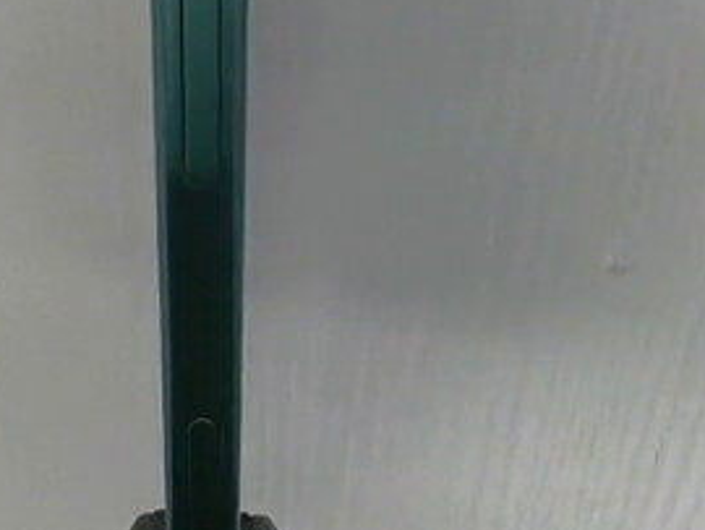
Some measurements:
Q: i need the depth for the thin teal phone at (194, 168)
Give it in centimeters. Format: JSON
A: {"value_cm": 9.5}
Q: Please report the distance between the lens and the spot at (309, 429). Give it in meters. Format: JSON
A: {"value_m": 0.198}
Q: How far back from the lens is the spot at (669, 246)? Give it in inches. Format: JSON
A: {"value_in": 7.0}
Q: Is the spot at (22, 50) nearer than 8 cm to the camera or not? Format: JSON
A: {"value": false}
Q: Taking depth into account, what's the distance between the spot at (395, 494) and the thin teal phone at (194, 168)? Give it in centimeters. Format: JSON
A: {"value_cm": 11.8}
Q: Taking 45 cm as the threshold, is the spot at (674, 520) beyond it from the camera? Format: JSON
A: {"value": false}
